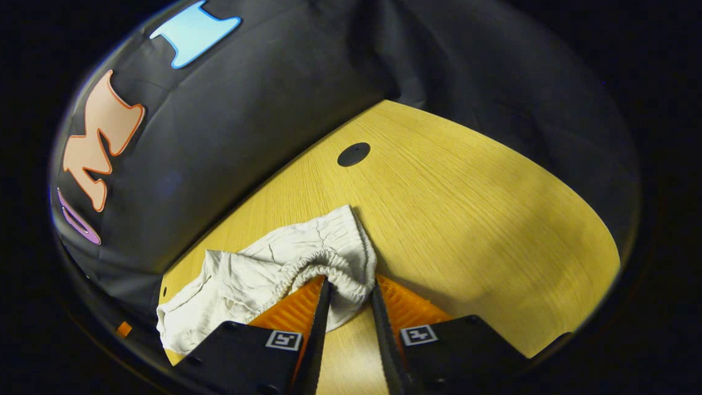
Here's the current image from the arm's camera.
How much larger is the depth of pixel [210, 138] than that of pixel [280, 325]? Roughly is fine.
=> 0.22 m.
If I'm looking through this camera, how far away is pixel [226, 232]? Roughly is fine.
=> 0.37 m.
In the actual world, pixel [380, 125] is how far from pixel [442, 253]? Roughly is fine.
=> 0.28 m.
dist pixel [226, 232] to pixel [406, 309]? Roughly is fine.
=> 0.42 m.
